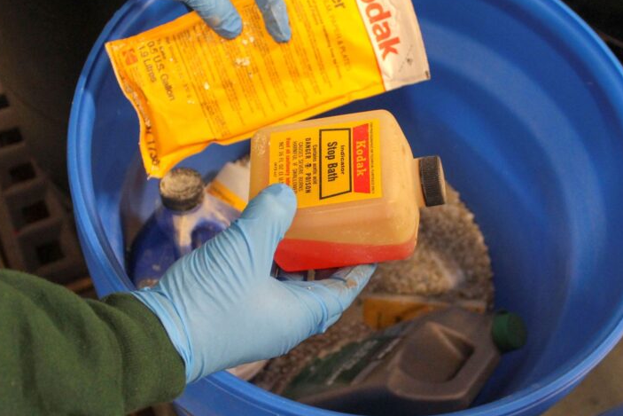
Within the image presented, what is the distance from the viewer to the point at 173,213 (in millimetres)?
717

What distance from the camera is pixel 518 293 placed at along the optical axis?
2.67 feet

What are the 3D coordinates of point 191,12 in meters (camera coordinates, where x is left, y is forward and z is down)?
(0.11, 0.64, -0.18)

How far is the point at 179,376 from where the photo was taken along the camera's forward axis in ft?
1.51

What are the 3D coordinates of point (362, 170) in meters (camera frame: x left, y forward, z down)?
(-0.04, 0.51, -0.03)

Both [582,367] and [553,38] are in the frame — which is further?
[553,38]

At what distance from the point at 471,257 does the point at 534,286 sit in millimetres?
123

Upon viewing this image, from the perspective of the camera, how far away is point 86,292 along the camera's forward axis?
98 cm

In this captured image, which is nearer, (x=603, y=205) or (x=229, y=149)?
(x=603, y=205)

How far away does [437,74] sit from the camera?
2.58 ft

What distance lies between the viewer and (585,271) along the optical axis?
2.20ft

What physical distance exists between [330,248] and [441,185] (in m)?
0.10

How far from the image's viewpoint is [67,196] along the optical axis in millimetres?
1027

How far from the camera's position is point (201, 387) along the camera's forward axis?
0.53m

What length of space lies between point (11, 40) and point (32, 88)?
75 mm

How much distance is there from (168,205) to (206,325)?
20 cm

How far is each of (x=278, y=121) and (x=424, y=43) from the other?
0.70 ft

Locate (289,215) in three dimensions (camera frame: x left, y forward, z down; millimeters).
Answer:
(16, 506, 5)

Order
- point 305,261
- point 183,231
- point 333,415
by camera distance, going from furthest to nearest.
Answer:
point 183,231, point 305,261, point 333,415

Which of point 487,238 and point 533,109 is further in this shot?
point 487,238

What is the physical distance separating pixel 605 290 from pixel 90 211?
1.53 feet

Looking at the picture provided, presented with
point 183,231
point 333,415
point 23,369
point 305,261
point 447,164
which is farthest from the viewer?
point 447,164

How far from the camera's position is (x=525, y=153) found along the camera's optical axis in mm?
764
